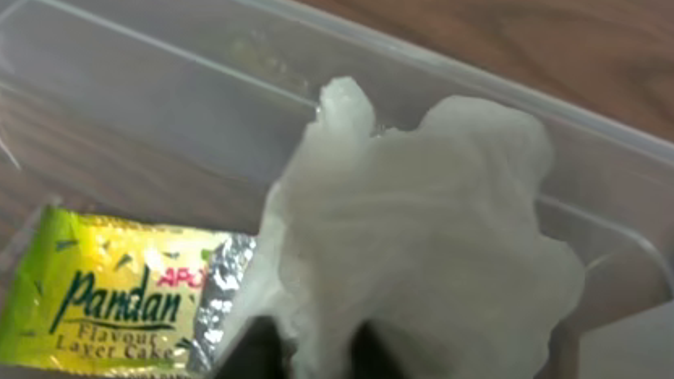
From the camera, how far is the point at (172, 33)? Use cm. 16.1
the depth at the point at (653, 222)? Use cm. 15.2
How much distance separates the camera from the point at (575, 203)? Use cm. 16.1
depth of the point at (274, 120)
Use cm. 17.9
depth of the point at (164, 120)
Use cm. 20.9
